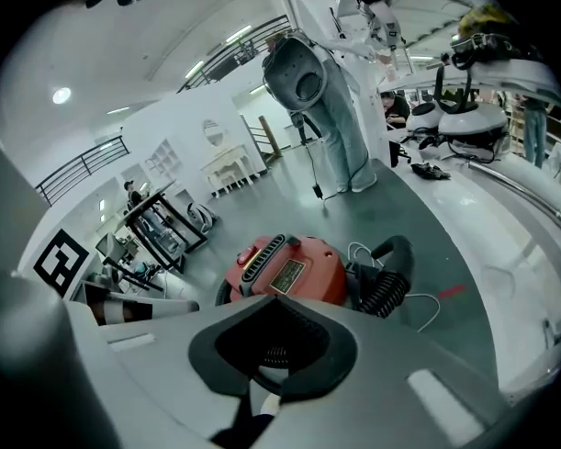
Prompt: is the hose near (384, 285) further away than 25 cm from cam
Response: no

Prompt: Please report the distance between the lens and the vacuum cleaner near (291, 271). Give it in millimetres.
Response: Approximately 226 mm.

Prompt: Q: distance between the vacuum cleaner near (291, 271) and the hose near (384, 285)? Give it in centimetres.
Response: About 14.1 cm apart.

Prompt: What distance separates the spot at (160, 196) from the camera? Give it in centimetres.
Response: Approximately 112.0 cm.

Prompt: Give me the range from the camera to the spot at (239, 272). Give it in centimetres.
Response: I'd say 29.6 cm.

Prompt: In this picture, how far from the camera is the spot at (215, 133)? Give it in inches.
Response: That's 96.7 in.

